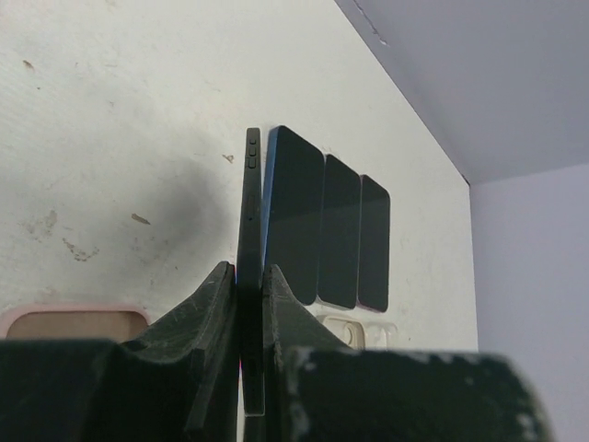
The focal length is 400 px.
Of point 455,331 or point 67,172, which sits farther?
point 455,331

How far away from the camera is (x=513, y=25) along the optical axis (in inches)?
21.22

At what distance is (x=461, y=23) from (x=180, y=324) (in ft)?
1.948

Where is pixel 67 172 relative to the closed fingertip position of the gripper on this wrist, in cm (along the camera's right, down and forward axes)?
(-10.2, -4.4, 5.1)

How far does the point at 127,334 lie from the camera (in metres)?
0.211

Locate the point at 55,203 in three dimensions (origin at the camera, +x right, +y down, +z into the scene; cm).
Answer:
(-12.1, -0.9, 19.2)

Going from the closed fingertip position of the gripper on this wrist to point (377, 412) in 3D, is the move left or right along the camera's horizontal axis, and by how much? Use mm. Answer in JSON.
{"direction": "right", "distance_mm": 23}

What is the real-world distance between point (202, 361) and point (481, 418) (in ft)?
0.136

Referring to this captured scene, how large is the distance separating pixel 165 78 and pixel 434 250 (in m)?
0.505

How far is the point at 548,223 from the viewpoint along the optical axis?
0.810m

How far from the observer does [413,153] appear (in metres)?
0.627

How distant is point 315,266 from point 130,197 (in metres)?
0.179

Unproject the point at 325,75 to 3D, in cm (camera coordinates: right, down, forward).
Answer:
(3.3, -15.7, 43.7)

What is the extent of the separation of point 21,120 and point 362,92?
0.404 m

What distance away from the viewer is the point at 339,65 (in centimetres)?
46.8

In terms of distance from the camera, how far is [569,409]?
686 mm

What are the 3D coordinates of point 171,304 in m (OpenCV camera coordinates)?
(-0.075, 0.051, 0.238)

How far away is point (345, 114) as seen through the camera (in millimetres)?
463

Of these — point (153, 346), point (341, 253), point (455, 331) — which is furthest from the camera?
point (455, 331)

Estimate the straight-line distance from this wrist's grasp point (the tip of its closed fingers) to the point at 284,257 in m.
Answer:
0.174

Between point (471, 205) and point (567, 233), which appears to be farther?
point (471, 205)

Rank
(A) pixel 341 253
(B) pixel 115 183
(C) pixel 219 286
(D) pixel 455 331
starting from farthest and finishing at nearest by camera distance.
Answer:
(D) pixel 455 331 > (A) pixel 341 253 > (B) pixel 115 183 > (C) pixel 219 286

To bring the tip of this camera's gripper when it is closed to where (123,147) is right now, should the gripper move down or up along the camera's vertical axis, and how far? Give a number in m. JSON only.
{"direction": "up", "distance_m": 0.062}

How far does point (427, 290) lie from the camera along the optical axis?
1.926 feet

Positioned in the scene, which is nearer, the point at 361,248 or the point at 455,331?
the point at 361,248

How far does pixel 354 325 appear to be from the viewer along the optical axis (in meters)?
0.400

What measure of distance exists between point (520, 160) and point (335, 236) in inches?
24.10
